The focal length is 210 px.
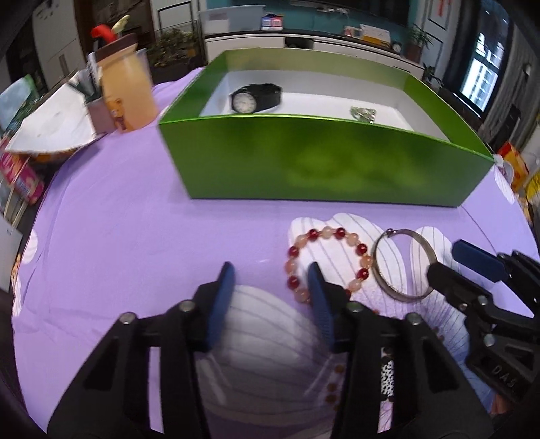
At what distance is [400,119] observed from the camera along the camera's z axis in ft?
0.815

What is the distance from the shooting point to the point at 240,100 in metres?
0.215

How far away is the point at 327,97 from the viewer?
0.870ft

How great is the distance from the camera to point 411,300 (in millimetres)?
114

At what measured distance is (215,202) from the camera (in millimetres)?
161

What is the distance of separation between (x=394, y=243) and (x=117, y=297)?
0.215 m

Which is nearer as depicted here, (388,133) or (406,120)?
(388,133)

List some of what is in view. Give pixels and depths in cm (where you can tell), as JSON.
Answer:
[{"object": "brown lid", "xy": [115, 47]}, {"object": "small plant pot", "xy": [98, 111]}, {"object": "green box", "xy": [321, 165], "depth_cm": 12.9}, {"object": "open cardboard box", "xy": [50, 124]}, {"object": "silver bangle", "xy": [377, 270]}, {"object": "black watch", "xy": [255, 98], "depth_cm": 20.9}]

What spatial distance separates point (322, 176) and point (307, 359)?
118 mm

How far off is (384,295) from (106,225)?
23.4 cm

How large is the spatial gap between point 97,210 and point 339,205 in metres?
0.230

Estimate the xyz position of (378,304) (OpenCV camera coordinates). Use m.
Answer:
(0.072, 0.060, 0.115)

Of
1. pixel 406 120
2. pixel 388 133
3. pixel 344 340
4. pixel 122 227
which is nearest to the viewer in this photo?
pixel 344 340

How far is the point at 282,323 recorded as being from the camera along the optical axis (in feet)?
0.367

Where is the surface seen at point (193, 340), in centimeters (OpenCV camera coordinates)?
(-2.8, 4.6, 6.2)

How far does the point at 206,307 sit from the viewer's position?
79mm

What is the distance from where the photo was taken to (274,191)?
0.501 feet

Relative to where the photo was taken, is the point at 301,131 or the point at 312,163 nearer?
the point at 301,131
